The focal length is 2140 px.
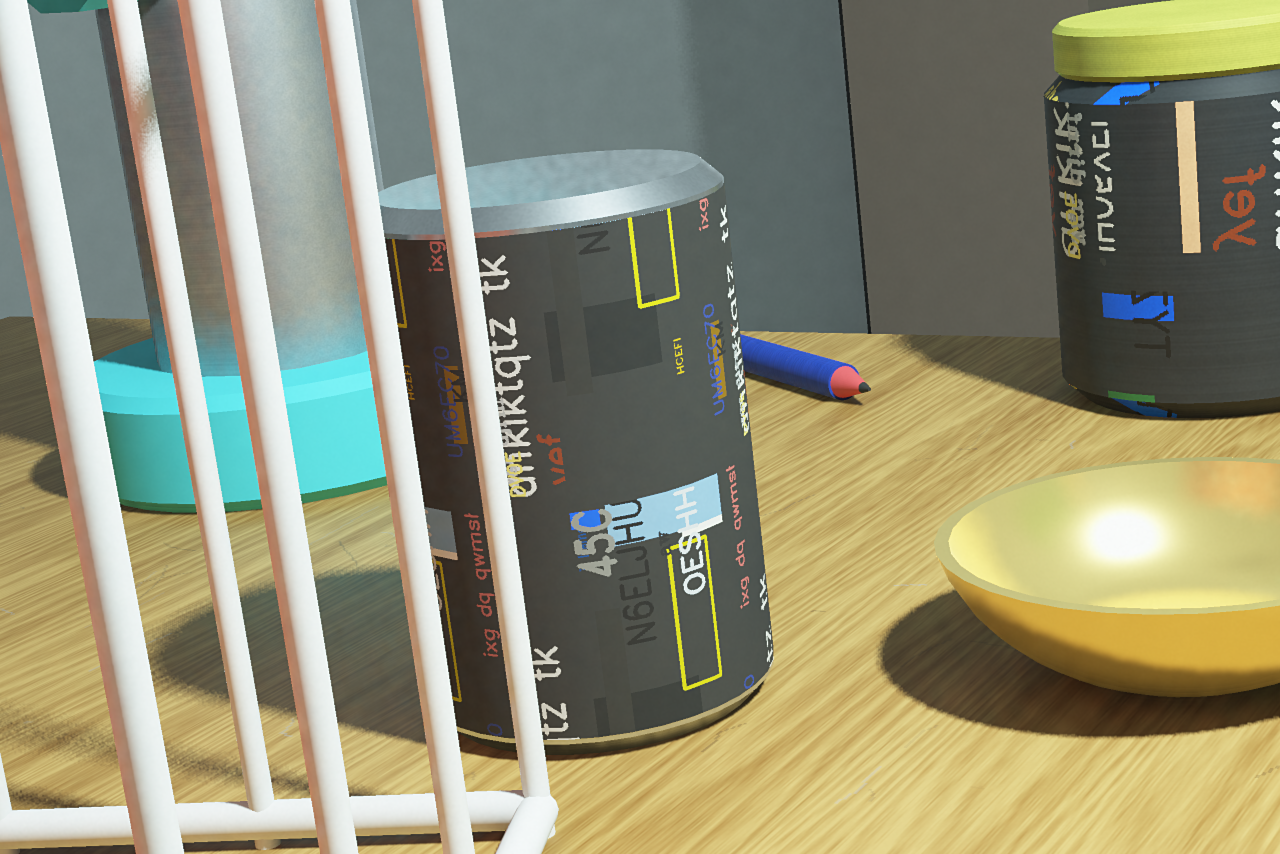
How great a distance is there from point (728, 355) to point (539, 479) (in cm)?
4.7

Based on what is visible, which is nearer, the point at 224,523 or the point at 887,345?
the point at 224,523

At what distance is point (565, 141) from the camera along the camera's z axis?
3.739 metres

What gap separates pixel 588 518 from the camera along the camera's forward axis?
0.406 meters

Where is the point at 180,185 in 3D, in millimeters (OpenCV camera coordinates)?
(-135, -71, 627)

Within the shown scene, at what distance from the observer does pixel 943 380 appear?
677mm

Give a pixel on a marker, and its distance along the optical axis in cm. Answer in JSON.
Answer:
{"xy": [802, 369], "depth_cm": 67.7}

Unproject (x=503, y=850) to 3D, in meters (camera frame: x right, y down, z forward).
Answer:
(-0.023, 0.072, 0.365)

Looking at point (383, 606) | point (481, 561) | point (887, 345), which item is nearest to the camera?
point (481, 561)

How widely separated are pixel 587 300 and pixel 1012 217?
66.69 inches

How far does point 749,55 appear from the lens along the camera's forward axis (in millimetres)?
3814

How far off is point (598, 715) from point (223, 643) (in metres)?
0.075

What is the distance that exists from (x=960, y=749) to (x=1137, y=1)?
1.761 m

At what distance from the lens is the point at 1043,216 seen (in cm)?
202.4

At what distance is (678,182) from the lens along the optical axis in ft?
1.336

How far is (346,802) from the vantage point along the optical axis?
10.89 inches

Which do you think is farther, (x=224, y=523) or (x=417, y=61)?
(x=417, y=61)

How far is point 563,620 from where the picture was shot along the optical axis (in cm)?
41.1
